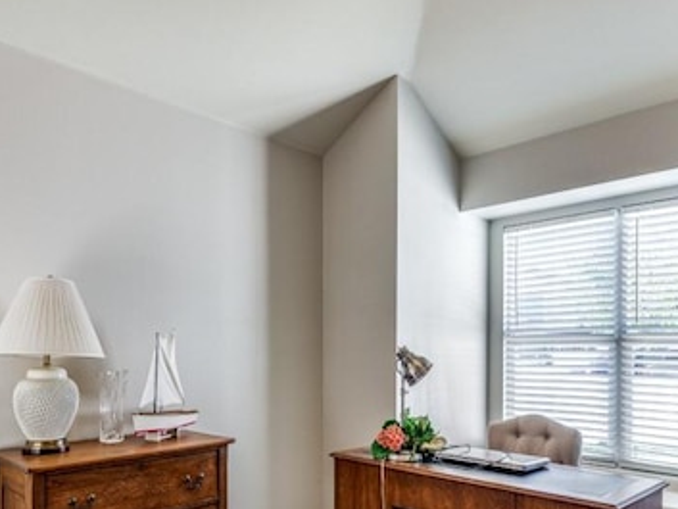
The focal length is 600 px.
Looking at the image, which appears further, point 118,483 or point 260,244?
point 260,244

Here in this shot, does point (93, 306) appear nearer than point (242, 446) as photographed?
Yes

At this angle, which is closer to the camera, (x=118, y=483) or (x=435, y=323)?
(x=118, y=483)

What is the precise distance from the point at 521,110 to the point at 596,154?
0.48m

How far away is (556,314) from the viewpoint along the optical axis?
392 cm

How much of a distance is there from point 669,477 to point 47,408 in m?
3.26

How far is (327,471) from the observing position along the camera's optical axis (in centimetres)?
365

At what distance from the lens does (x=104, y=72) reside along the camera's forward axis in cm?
281

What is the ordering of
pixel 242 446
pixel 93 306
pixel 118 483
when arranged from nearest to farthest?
pixel 118 483 < pixel 93 306 < pixel 242 446

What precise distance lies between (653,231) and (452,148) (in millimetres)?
1277

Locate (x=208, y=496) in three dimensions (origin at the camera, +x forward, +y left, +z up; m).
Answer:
(2.50, 0.58, -1.08)

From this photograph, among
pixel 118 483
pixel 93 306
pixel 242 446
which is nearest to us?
pixel 118 483

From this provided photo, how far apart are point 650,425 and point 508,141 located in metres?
1.87

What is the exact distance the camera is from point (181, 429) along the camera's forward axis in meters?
2.80

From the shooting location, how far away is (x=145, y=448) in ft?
7.67

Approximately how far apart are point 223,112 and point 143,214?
75 cm

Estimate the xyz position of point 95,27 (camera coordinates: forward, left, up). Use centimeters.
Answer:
(259, 103, 93)

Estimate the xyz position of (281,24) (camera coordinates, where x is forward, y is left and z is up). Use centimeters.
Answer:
(286, 27, 102)

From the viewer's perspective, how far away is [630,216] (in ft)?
12.1

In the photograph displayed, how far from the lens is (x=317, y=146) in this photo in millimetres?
3837

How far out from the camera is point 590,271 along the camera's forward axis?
3.82m

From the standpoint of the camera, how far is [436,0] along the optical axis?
3.05 meters

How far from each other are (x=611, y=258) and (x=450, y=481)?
2149mm
